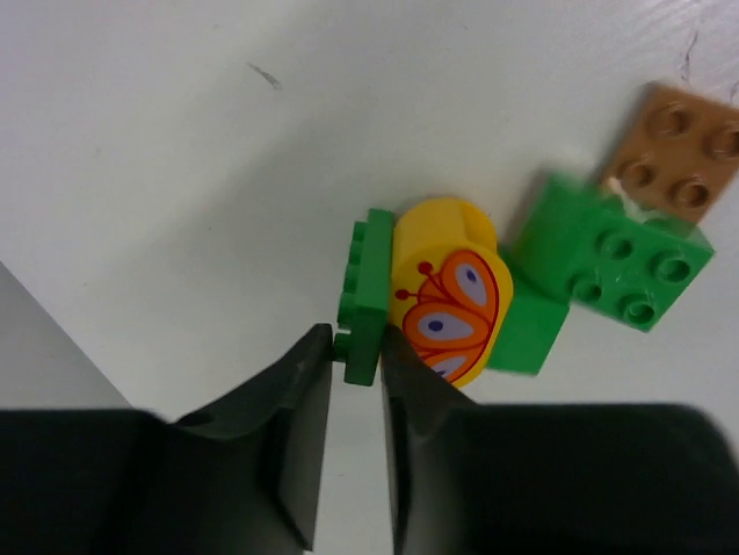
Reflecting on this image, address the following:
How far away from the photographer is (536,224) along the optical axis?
6.10 inches

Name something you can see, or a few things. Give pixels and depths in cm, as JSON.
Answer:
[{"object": "green four-stud lego", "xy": [614, 261], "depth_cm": 13.2}, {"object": "thin green lego", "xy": [367, 283], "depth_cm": 13.1}]

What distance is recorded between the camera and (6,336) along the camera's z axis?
1.077 ft

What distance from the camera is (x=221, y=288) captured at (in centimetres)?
23.2

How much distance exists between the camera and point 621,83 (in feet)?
0.439

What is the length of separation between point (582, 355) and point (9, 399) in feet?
1.216

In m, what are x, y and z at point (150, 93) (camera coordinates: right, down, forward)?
(-0.092, -0.077, 0.189)

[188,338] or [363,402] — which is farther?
[188,338]

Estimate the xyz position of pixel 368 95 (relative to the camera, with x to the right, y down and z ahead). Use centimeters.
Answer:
(0.0, -6.4, 16.1)

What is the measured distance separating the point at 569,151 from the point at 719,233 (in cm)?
5.6

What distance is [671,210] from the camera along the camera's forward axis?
13.7 centimetres

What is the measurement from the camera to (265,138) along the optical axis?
182 millimetres

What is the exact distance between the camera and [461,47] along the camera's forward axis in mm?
143

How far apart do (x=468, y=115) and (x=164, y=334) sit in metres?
0.212

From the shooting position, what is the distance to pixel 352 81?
16.0 centimetres

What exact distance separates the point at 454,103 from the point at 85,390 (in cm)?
35.8

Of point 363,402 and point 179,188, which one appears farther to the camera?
point 363,402
